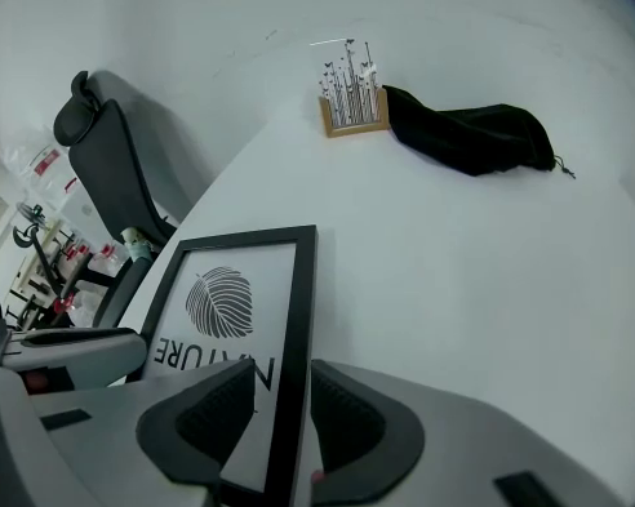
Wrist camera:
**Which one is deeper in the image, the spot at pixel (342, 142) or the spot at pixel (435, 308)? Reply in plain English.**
The spot at pixel (342, 142) lies farther out.

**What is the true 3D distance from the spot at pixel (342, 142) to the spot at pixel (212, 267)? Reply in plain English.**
Roughly 258 millimeters in a straight line.

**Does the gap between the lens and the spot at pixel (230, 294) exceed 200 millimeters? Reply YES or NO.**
NO

